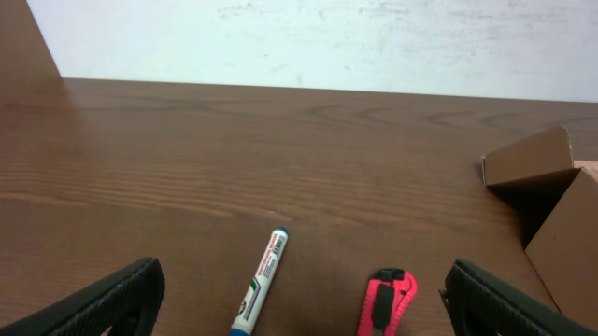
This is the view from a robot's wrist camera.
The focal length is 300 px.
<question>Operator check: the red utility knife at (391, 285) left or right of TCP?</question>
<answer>right</answer>
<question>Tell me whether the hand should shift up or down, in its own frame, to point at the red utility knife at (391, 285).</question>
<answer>down</answer>
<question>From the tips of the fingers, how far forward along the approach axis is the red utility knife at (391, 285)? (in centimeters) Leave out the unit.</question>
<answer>10.8</answer>
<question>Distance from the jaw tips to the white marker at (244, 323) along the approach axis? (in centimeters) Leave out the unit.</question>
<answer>7.3</answer>
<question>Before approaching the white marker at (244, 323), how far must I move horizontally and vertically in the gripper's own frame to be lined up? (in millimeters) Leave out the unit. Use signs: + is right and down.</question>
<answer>[-40, 121]</answer>
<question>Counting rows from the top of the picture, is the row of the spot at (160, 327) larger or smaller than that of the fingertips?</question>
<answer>larger</answer>
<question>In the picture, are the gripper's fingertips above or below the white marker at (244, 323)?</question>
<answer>above</answer>
